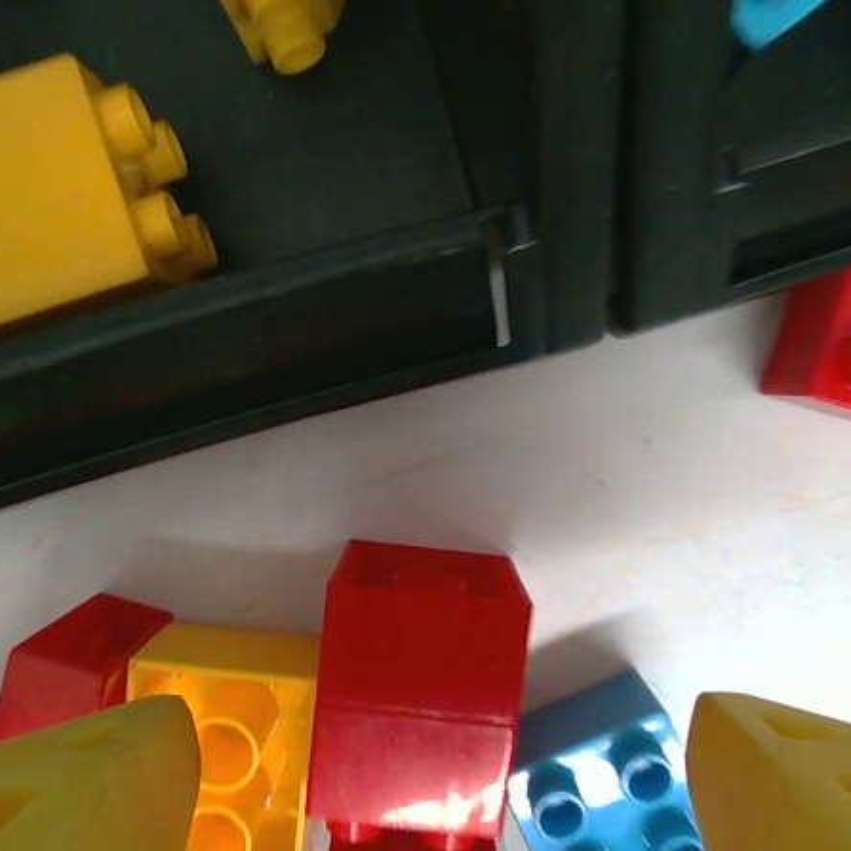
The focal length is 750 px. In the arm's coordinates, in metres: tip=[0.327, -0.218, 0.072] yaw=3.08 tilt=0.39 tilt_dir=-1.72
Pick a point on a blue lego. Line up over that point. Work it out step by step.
Blue lego: at (600, 800)
Spot straight below the gripper: (436, 676)
Error right in the image ≈ 0.029 m
Error up in the image ≈ -0.027 m
Image right, in the arm's axes = (cos(yaw), sin(yaw)) = (cos(3.08), sin(3.08)) = (-0.998, 0.062)
Image up, in the arm's axes = (-sin(yaw), cos(yaw)) = (-0.062, -0.998)
Move = error right × image right + error up × image up = 0.029 × (-0.998, 0.062) + (-0.027) × (-0.062, -0.998) = (-0.027, 0.029) m
Goal = tip + move = (0.327, -0.218) + (-0.027, 0.029) = (0.300, -0.189) m
Length of the move = √((-0.027)² + 0.029²) = 0.040 m
Lined up already (within 0.02 m)? 0.040 ≥ 0.02, so no
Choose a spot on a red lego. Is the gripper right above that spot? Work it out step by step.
Red lego: at (67, 674)
Spot straight below the gripper: (436, 676)
Error right in the image ≈ -0.057 m
Error up in the image ≈ 0.000 m
Image right, in the arm's axes = (cos(yaw), sin(yaw)) = (cos(3.08), sin(3.08)) = (-0.998, 0.062)
Image up, in the arm's axes = (-sin(yaw), cos(yaw)) = (-0.062, -0.998)
Move = error right × image right + error up × image up = -0.057 × (-0.998, 0.062) + 0.000 × (-0.062, -0.998) = (0.057, -0.004) m
Goal = tip + move = (0.327, -0.218) + (0.057, -0.004) = (0.384, -0.222) m
Length of the move = √(0.057² + (-0.004)²) = 0.057 m
Lined up (within 0.02 m)? 0.057 ≥ 0.02, so no
